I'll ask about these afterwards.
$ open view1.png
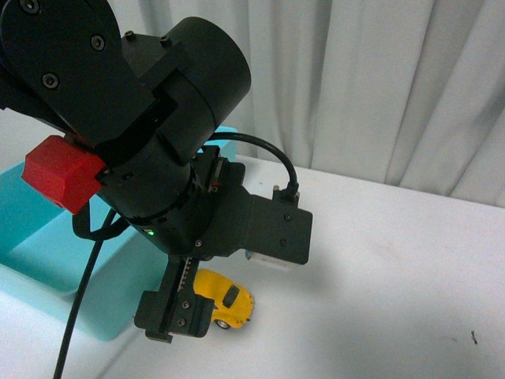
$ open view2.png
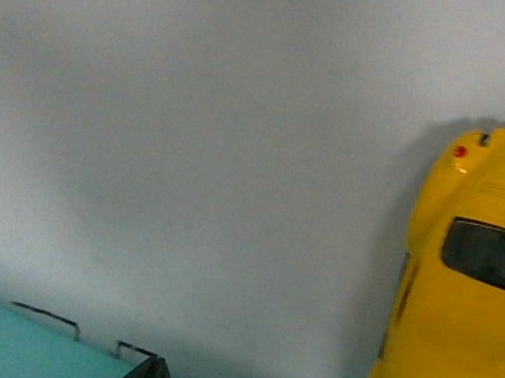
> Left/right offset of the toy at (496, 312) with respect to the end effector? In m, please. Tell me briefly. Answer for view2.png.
About 0.023 m right.
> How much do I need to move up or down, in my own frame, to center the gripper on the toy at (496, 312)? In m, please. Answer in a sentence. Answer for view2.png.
That's 0.004 m up, gripper frame.
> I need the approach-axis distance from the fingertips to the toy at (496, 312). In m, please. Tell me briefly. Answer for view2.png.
0.010 m more.
